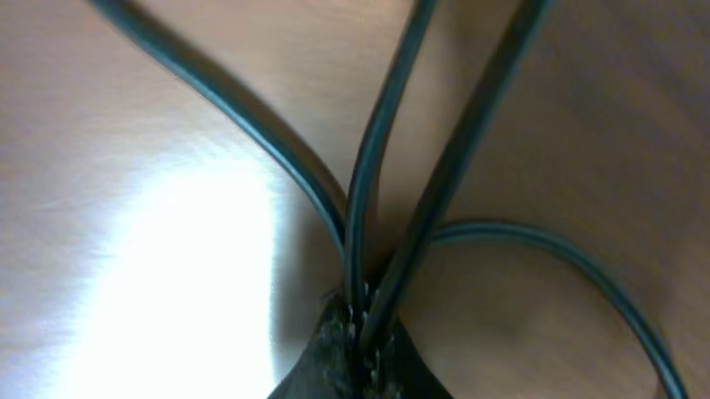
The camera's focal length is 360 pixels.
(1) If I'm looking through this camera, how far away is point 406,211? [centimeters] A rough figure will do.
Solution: 9 cm
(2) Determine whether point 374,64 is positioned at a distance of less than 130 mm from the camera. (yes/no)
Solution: yes
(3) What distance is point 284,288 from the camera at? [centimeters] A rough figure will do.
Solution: 10 cm
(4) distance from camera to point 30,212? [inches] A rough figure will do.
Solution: 4 in
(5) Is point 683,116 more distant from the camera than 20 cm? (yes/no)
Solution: no
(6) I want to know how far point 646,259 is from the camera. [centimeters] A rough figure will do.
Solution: 10 cm
